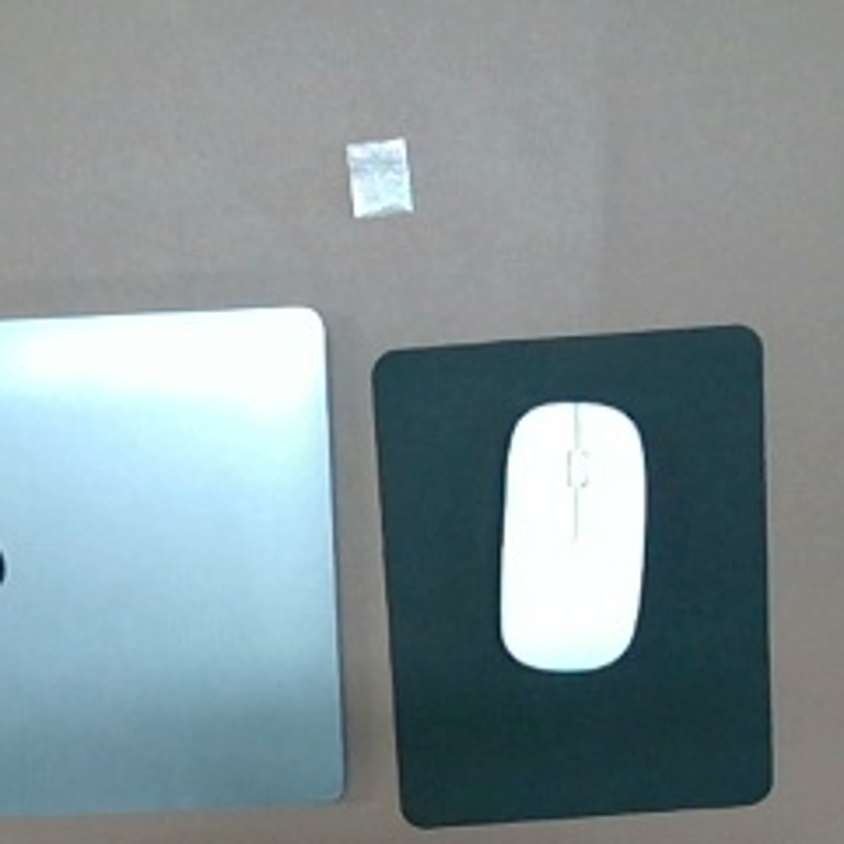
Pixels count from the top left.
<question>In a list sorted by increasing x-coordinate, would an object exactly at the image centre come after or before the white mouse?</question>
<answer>Before</answer>
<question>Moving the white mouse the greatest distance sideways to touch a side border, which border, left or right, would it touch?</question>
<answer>Left</answer>
